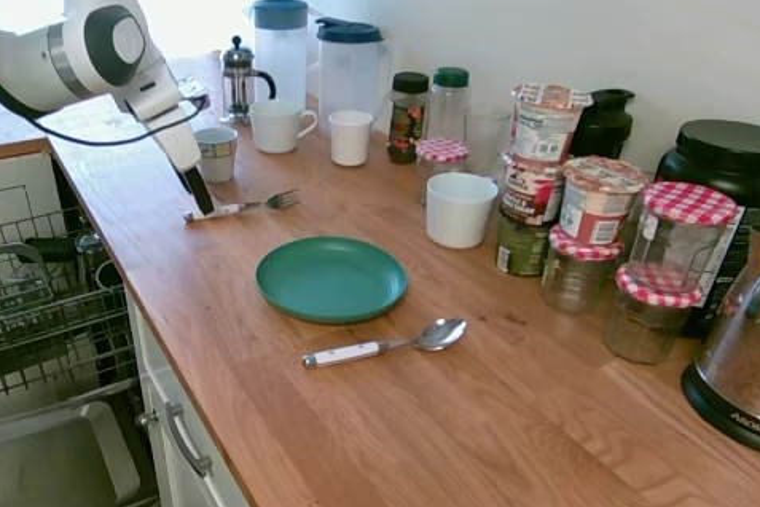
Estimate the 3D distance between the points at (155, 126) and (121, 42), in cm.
11.0
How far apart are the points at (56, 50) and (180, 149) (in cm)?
18.3
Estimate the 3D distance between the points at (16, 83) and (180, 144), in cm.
19.9
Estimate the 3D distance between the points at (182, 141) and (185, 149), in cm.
1.1
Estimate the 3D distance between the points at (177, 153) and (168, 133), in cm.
2.9
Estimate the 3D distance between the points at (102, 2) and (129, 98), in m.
0.115
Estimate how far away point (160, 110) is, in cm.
77.4
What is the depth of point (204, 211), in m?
0.907
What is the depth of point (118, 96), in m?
0.799
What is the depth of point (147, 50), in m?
0.786
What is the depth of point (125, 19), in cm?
71.3
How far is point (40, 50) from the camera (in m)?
0.690
